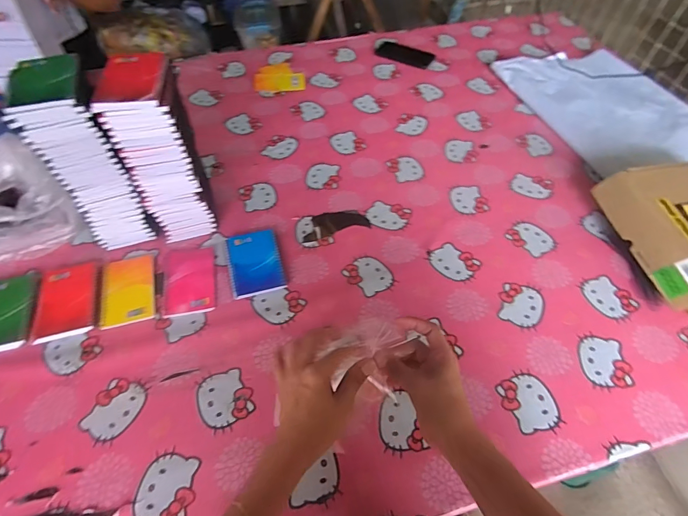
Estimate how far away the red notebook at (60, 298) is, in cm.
65.1
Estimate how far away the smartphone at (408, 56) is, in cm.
114.2
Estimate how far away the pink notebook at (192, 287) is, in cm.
67.9
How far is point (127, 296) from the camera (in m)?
0.66
